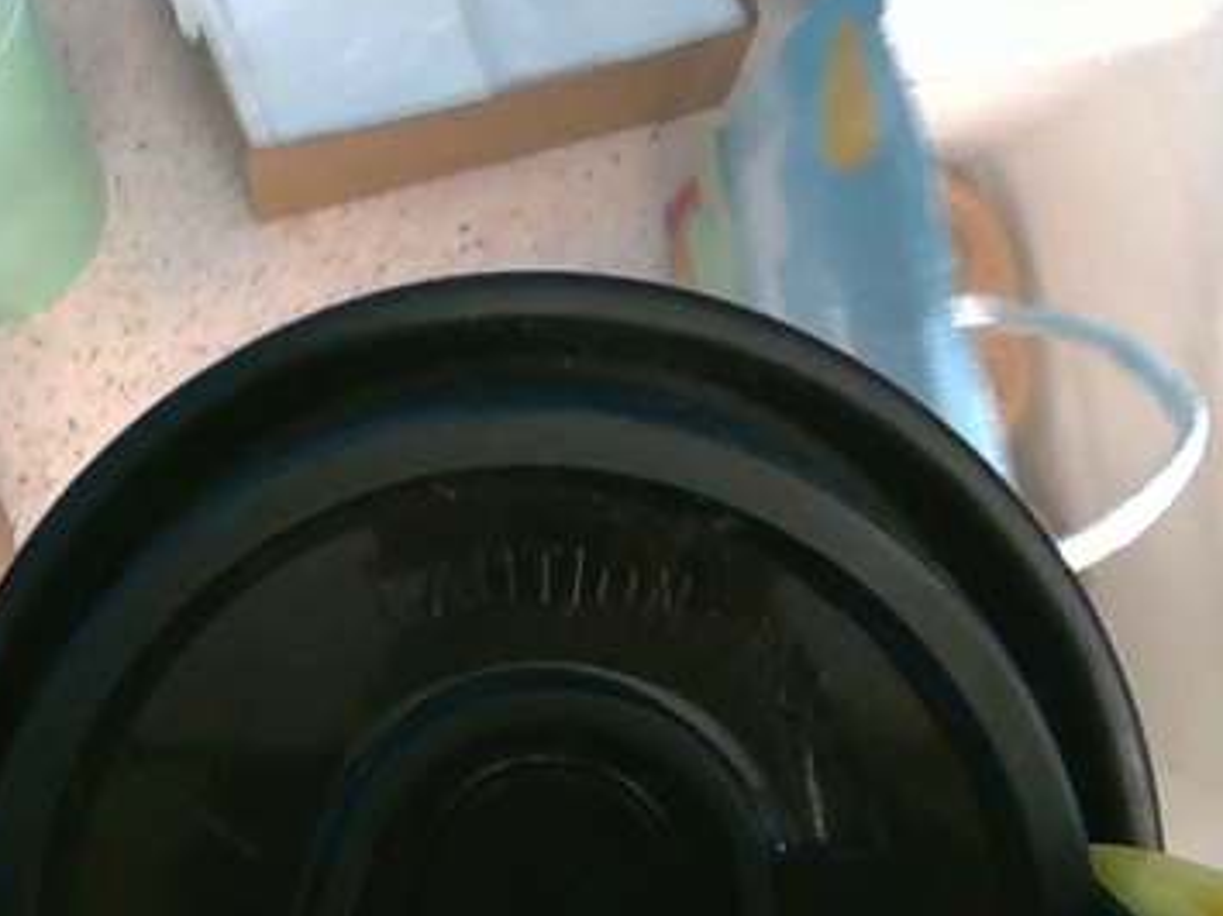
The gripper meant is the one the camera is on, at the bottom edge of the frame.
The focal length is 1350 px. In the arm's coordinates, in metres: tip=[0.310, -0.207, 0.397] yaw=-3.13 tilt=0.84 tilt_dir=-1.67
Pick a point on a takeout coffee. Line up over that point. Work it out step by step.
Takeout coffee: at (546, 804)
Spot straight below the gripper: (527, 914)
Gap right in the image ~ -0.001 m
Gap up in the image ~ 0.007 m
Image right, in the arm's axes = (cos(yaw), sin(yaw)) = (cos(-3.13), sin(-3.13)) = (-1.000, -0.012)
Image up, in the arm's axes = (-sin(yaw), cos(yaw)) = (0.012, -1.000)
Move = gap right * image right + gap up * image up = -0.001 * (-1.000, -0.012) + 0.007 * (0.012, -1.000) = (0.001, -0.007) m
Target = tip + move = (0.310, -0.207) + (0.001, -0.007) = (0.311, -0.214) m
Length of the move = sqrt(0.001**2 + (-0.007)**2) = 0.007 m
Lined up to begin with (within 0.02 m)? 0.007 < 0.02, so yes
